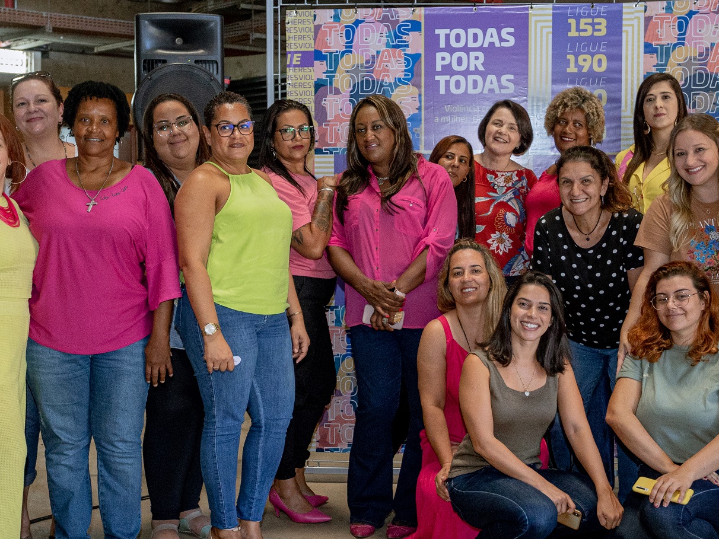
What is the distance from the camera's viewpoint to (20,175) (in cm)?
298

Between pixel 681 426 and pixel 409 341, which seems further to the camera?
pixel 409 341

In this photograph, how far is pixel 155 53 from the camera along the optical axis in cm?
468

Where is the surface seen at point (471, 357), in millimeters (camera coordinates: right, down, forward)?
(347, 273, 3023)

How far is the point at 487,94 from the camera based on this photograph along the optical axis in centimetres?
435

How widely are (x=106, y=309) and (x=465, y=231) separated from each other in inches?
58.4

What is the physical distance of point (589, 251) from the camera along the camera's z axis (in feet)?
10.7

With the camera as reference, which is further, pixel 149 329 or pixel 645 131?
pixel 645 131

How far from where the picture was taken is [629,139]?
4275 millimetres

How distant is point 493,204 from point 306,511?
1.38 metres

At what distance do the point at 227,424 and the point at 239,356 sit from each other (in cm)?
22

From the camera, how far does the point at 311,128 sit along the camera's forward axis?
11.7 feet

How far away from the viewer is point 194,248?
2910 mm

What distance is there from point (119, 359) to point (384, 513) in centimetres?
122

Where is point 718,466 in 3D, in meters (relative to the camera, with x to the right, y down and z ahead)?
(1.02, 0.56, 2.76)

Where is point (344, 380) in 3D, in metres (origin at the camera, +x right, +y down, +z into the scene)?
(-0.06, 0.50, 4.35)

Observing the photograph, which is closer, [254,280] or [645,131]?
[254,280]

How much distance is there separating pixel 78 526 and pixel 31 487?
1388 millimetres

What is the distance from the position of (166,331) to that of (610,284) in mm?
1442

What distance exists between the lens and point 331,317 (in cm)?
445

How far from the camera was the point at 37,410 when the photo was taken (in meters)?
3.03
